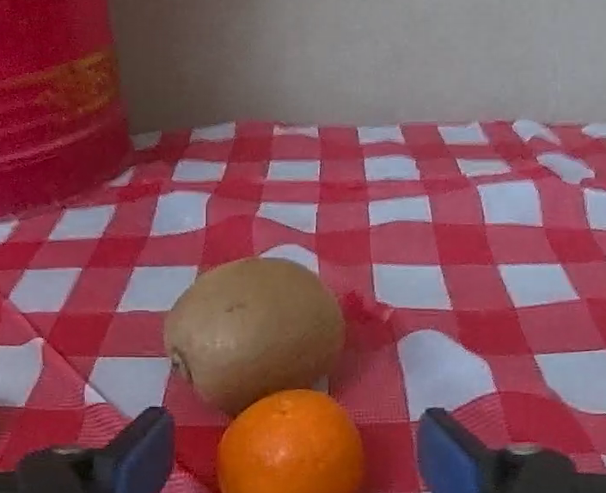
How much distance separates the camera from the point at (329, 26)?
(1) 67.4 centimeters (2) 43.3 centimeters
(2)
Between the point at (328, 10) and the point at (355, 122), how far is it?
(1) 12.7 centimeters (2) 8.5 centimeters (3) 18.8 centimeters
(2)
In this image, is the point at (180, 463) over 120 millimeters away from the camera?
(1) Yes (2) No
(1)
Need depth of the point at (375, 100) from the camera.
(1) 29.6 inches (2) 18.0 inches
(2)
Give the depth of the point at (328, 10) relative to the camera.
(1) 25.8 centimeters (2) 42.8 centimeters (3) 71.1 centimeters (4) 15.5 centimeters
(2)
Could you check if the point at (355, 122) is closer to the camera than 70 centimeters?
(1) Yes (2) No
(1)
